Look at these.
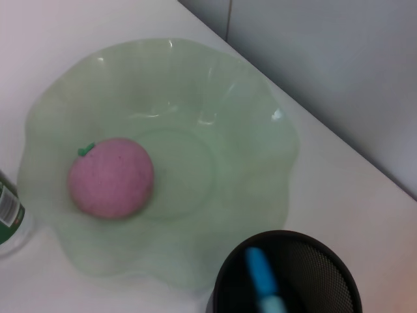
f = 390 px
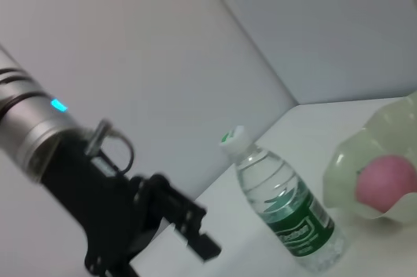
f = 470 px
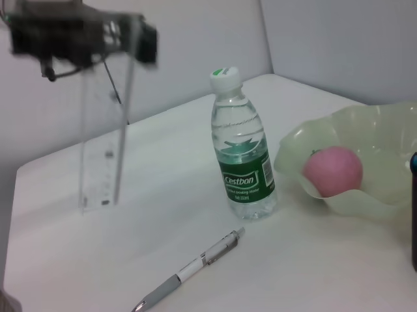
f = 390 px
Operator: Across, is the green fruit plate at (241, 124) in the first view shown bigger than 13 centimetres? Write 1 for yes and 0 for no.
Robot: 1
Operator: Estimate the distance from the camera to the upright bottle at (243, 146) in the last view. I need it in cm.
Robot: 42.4 centimetres, roughly.
